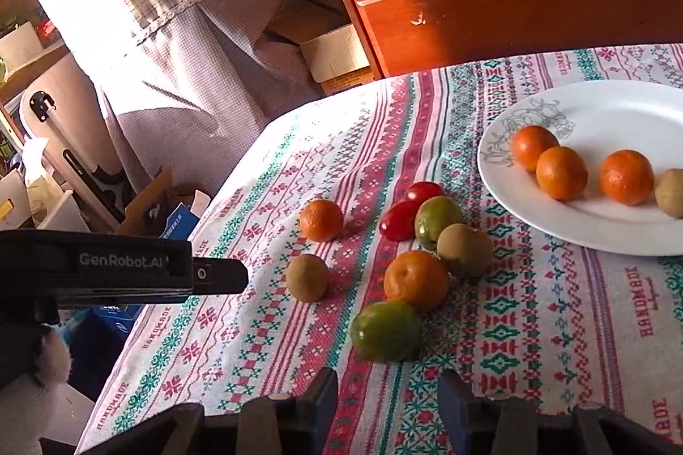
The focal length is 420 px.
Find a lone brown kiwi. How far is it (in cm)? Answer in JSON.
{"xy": [306, 278], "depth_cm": 23.7}
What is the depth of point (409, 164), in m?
0.315
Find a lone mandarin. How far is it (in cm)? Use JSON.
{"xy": [321, 219], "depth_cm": 27.3}
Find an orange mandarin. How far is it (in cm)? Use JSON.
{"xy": [417, 279], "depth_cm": 20.2}
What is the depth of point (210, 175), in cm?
62.6
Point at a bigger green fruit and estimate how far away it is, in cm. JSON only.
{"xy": [386, 331], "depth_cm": 18.6}
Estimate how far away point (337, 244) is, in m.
0.279
